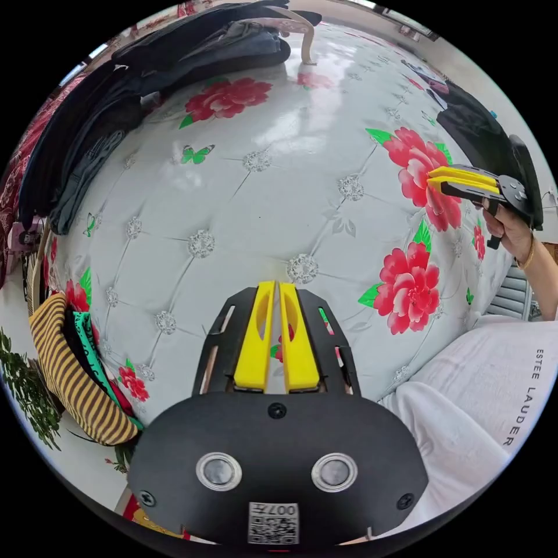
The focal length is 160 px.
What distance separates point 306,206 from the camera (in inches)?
8.00

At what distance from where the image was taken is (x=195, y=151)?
18.9 cm

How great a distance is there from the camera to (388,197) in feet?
0.657

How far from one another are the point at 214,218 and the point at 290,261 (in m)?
0.120

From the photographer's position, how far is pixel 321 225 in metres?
0.206

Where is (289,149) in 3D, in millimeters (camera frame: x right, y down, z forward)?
(12, -199, 194)

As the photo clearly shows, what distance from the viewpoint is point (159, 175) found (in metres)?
0.190

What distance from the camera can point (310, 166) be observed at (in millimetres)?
197

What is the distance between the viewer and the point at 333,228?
206 mm

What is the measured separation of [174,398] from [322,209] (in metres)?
0.417

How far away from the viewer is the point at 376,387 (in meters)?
0.228

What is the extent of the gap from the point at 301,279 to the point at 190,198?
0.651ft

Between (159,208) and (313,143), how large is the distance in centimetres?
25.7

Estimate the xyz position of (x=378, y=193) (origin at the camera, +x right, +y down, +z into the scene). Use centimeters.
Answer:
(14.8, -13.6, 20.0)

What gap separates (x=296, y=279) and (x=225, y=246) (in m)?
0.104

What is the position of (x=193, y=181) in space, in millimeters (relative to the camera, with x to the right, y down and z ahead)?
(-130, -153, 195)

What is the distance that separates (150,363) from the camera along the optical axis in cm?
22.4

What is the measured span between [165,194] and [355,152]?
307 millimetres
